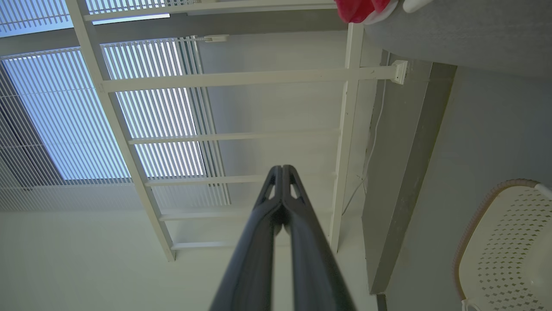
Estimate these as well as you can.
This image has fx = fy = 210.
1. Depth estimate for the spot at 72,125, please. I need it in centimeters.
98.6cm
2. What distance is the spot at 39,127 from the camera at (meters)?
0.972m
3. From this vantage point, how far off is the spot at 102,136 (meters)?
1.029m
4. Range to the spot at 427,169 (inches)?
24.8in
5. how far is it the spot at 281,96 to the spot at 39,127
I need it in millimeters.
1191mm
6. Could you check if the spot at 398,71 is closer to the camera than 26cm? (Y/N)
N
